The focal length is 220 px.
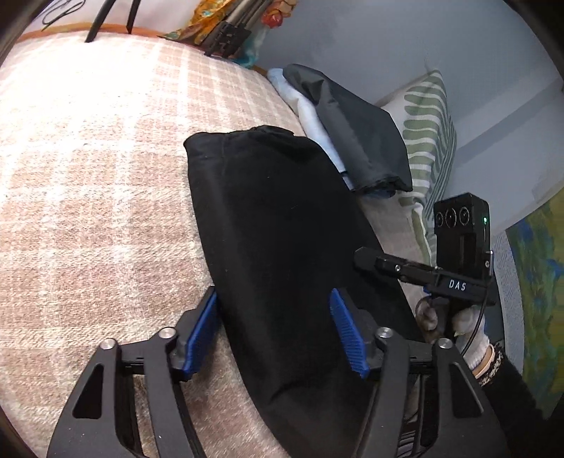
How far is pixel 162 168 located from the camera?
132 mm

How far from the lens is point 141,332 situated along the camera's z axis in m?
0.085

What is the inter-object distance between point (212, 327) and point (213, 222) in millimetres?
59

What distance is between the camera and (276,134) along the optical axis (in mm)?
175

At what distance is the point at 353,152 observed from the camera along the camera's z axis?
0.832 ft

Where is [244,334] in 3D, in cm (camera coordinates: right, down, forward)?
(-1.7, 5.3, 10.4)

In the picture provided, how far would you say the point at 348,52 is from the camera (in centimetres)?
38.5

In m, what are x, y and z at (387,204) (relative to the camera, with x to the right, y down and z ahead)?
(0.261, -0.068, 0.467)

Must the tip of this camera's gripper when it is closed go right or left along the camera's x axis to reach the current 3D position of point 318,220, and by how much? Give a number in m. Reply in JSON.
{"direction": "right", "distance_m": 0.033}

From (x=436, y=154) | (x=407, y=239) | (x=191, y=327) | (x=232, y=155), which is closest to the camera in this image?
(x=191, y=327)

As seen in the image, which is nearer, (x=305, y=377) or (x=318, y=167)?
(x=305, y=377)

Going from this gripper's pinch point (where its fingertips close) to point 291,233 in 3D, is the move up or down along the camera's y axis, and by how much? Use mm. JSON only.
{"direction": "up", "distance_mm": 35}

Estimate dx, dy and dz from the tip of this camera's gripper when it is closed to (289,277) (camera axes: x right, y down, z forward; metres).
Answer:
(0.008, -0.007, 0.001)

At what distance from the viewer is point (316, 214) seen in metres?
0.174

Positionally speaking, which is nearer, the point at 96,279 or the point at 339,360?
the point at 96,279

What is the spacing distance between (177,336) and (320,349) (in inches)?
3.35

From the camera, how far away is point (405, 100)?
50.0 cm

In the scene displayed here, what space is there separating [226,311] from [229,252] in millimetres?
33

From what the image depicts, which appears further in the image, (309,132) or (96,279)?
(309,132)

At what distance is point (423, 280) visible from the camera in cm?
15.3

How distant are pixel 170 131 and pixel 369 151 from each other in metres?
0.260

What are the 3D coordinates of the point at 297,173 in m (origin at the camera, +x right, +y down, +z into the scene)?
(0.016, -0.051, 0.179)

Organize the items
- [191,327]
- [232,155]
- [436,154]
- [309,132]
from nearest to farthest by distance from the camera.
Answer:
1. [191,327]
2. [232,155]
3. [309,132]
4. [436,154]

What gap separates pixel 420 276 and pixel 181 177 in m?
0.206

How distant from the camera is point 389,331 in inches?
2.86

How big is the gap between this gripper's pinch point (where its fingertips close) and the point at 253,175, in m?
0.079

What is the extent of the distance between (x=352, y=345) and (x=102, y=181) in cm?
16.1
